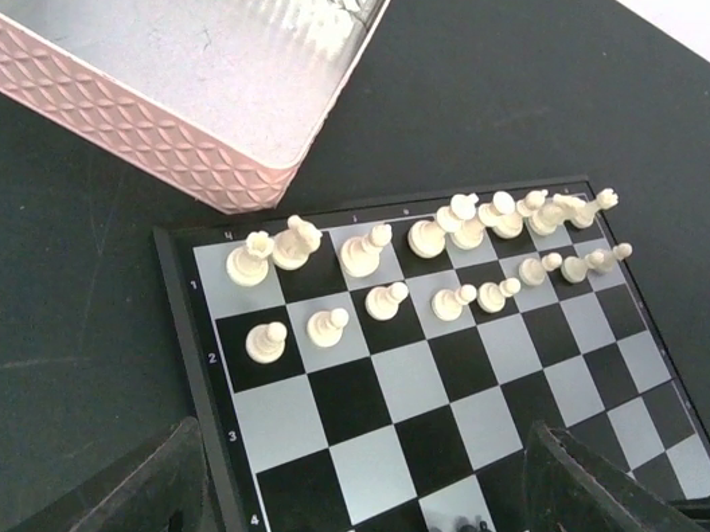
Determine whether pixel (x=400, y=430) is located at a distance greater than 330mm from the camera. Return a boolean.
False
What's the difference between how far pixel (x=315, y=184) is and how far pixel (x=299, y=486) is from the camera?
77mm.
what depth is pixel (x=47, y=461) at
189mm.
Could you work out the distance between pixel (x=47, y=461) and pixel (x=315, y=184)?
172mm.
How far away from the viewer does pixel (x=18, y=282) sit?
209mm.
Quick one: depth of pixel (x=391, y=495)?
217mm.
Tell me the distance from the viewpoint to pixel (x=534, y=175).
355mm.
